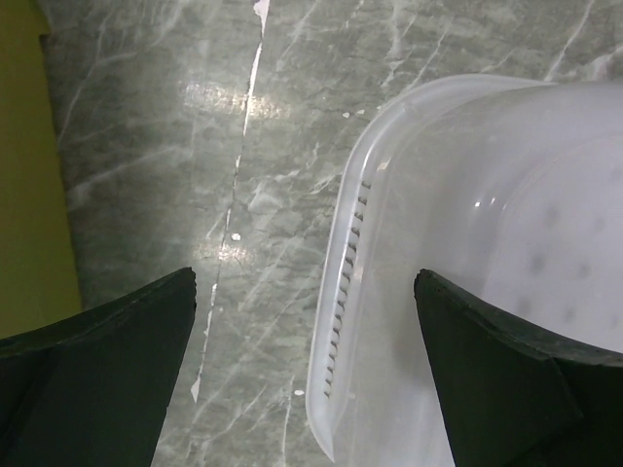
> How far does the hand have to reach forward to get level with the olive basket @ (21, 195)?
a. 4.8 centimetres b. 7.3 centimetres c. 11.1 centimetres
b.
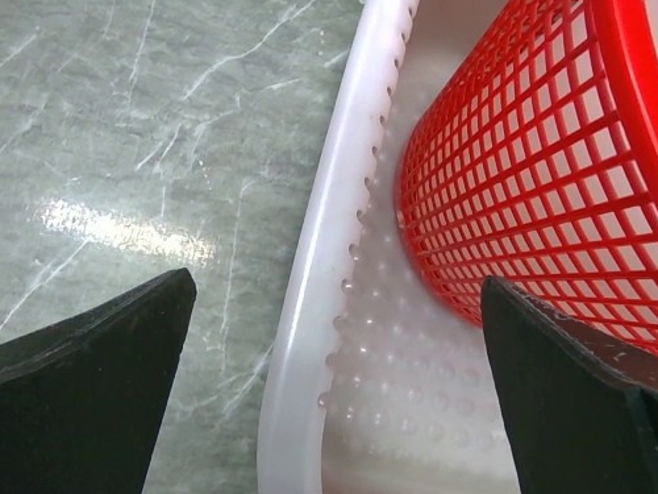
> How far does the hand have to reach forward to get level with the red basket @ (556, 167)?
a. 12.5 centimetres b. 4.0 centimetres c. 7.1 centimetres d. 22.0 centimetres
b.
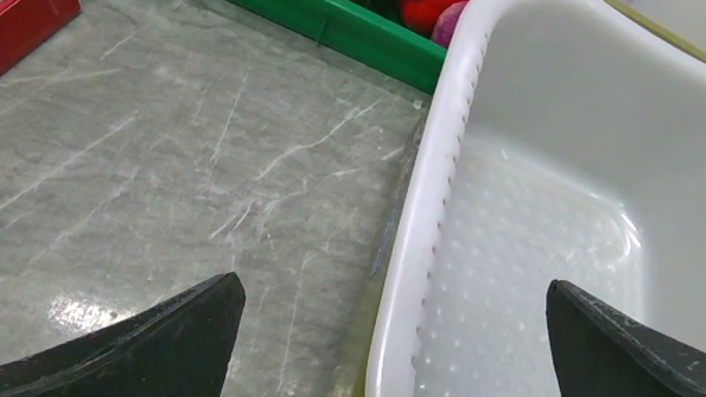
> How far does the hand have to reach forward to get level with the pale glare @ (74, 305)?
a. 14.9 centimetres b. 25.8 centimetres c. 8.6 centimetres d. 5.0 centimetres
c.
